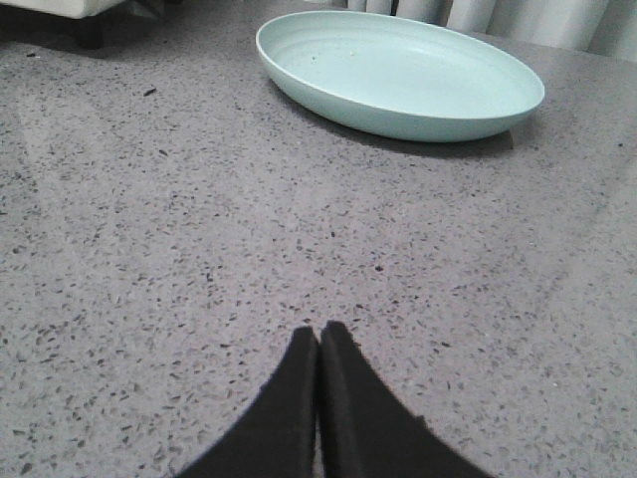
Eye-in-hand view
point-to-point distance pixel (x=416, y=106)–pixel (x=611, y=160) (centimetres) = 13
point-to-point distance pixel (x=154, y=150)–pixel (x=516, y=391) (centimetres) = 20
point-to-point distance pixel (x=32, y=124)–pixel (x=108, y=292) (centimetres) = 13
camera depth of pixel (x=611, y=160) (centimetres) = 32
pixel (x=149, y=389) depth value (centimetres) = 15
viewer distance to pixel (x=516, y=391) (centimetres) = 17
